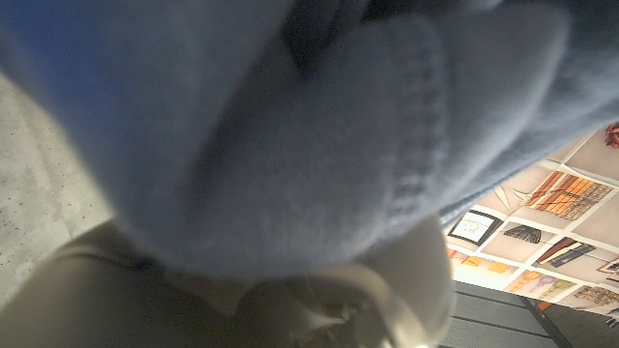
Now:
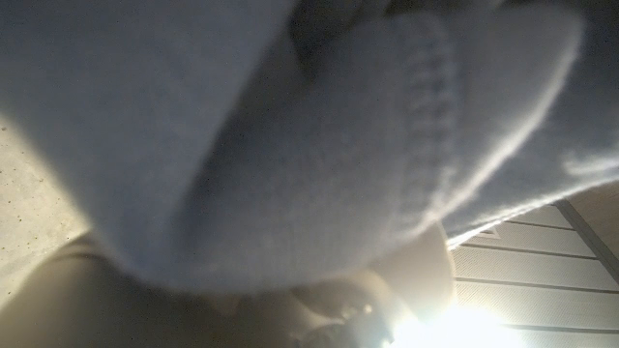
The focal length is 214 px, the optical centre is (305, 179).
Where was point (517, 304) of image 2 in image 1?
out of view
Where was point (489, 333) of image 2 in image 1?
out of view
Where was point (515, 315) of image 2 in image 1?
out of view
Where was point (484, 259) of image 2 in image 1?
out of view
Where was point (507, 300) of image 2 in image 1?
out of view
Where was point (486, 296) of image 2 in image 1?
out of view
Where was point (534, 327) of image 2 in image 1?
out of view
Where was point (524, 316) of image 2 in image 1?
out of view
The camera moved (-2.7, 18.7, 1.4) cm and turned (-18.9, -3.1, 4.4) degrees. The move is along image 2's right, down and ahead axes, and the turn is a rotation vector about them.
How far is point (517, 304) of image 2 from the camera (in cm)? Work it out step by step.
In image 1: out of view, so can't triangulate
Estimated depth ≈ 121.2 cm
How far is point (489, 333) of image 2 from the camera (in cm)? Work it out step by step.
In image 1: out of view, so can't triangulate
Estimated depth ≈ 111.7 cm
